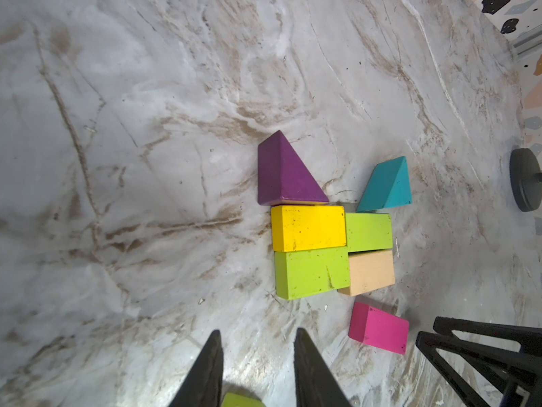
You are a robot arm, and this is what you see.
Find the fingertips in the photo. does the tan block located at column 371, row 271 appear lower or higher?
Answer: higher
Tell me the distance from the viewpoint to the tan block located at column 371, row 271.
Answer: 19.3 centimetres
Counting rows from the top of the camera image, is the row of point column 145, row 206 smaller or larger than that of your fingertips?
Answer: smaller
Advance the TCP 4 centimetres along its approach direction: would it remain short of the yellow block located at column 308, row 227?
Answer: yep
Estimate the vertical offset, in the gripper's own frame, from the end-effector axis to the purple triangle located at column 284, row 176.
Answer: up 4.2 centimetres
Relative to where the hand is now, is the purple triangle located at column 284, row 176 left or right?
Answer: right
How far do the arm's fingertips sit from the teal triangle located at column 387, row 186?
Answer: 16.9 centimetres
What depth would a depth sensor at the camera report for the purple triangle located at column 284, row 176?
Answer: 14.0 centimetres
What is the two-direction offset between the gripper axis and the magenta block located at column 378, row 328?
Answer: right 10.0 centimetres, down 8.0 centimetres
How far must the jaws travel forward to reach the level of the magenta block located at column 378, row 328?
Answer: 6.7 centimetres
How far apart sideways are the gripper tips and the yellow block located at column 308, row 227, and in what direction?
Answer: right 3.6 centimetres
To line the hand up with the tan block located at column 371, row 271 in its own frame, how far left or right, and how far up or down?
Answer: right 9.5 centimetres, down 4.2 centimetres
